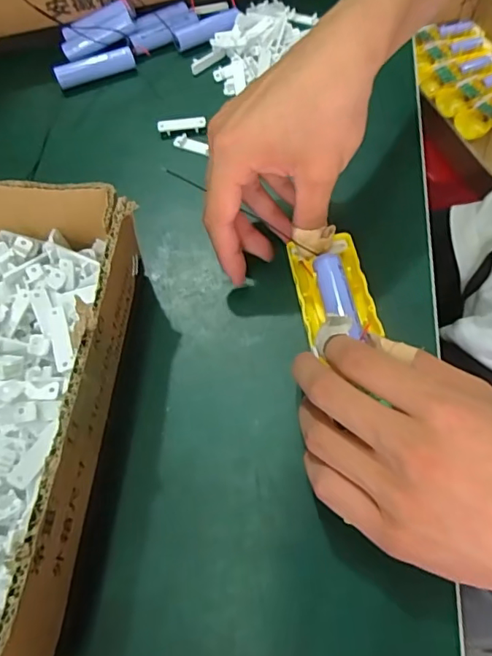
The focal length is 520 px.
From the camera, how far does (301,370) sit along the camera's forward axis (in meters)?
0.260

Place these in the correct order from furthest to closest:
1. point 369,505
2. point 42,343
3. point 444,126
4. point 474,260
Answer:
point 444,126
point 474,260
point 42,343
point 369,505

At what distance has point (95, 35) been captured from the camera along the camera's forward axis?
0.420 meters

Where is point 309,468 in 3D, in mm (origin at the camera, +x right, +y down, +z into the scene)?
(31, 63, 253)

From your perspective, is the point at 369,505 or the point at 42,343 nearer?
the point at 369,505

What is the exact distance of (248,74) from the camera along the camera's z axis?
1.349ft

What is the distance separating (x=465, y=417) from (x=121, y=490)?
17.5 cm

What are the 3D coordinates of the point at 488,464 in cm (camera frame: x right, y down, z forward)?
(9.9, 5.3, 21.4)

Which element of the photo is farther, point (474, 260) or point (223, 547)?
point (474, 260)

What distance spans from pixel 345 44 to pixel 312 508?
24.3 centimetres

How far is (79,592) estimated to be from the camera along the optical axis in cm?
27.4

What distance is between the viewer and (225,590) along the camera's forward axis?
267 mm

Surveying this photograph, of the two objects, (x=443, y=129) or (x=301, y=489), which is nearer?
(x=301, y=489)

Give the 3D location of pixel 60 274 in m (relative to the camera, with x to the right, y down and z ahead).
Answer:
(-0.104, -0.034, 0.302)

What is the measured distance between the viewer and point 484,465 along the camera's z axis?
0.702 ft

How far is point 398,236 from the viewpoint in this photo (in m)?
0.347

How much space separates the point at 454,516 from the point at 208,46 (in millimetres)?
415

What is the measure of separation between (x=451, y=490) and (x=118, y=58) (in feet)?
1.349

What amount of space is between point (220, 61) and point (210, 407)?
30.7cm

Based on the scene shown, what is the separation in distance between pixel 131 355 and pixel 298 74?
0.617ft

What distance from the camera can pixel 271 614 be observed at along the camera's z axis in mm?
261

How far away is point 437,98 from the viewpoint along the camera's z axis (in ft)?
2.464

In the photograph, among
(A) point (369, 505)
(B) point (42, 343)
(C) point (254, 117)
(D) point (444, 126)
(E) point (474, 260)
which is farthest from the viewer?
(D) point (444, 126)
